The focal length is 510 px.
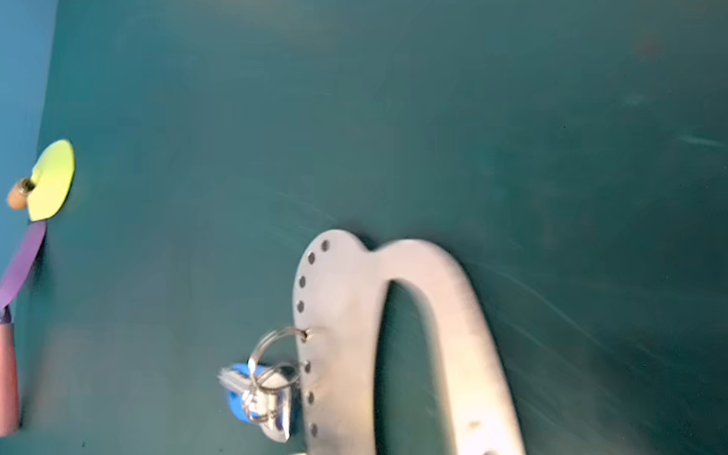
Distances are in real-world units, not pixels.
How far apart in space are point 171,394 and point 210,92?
153 mm

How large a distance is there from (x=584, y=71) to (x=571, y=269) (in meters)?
0.046

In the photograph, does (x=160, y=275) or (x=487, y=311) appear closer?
(x=487, y=311)

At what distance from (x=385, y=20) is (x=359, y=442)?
13.4 centimetres

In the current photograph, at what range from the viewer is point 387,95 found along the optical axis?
177 millimetres

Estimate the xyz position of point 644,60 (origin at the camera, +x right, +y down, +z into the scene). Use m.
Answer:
(0.064, -0.036, 0.113)

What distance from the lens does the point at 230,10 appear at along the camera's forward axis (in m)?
0.278

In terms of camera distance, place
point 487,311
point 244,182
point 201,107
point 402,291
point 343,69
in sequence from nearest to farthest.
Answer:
point 487,311 < point 402,291 < point 343,69 < point 244,182 < point 201,107

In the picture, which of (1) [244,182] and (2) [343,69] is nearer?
(2) [343,69]

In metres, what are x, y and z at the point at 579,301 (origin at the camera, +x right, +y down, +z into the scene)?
(0.051, 0.016, 0.118)

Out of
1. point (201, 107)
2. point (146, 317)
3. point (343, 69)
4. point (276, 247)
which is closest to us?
point (343, 69)

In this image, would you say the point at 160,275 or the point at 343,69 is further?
the point at 160,275

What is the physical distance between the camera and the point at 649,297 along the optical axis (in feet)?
0.351

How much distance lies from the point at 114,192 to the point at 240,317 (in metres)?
0.212

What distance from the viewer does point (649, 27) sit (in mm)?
113

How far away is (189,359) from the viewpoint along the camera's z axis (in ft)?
0.881

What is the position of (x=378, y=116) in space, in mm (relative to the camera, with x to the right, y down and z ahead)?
(5, -37, 179)

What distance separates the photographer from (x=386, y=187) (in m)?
0.173

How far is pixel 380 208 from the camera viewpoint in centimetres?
17.3

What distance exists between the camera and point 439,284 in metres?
0.146

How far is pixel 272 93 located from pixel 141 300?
0.545 feet

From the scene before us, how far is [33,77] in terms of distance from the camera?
0.641 m

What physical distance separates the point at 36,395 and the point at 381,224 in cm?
47.8
